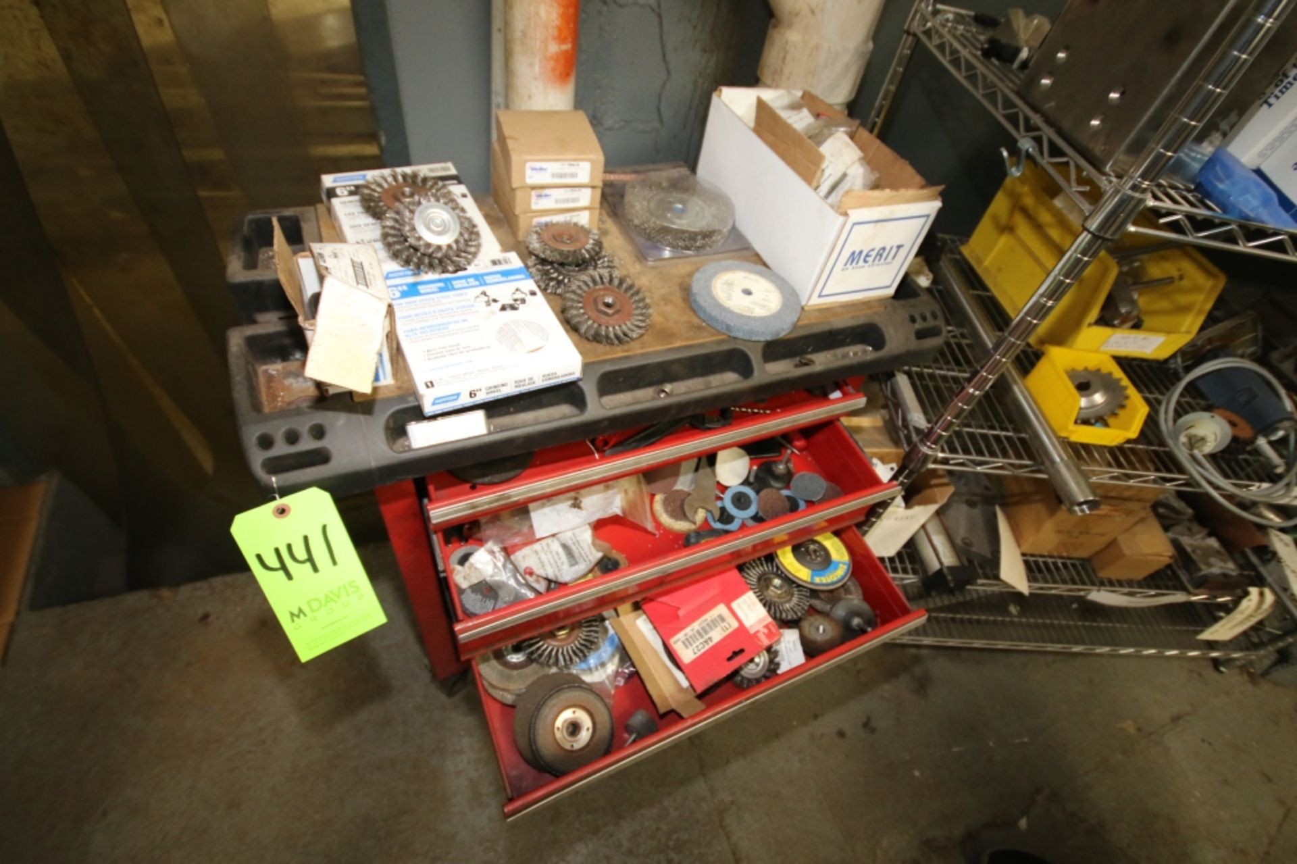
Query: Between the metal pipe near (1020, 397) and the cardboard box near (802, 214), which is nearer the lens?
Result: the cardboard box
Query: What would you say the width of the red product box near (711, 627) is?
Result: about 145 millimeters
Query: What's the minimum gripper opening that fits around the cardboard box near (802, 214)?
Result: about 190 millimeters
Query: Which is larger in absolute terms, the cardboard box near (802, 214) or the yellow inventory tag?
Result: the cardboard box
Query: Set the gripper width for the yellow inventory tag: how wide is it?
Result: about 91 millimeters
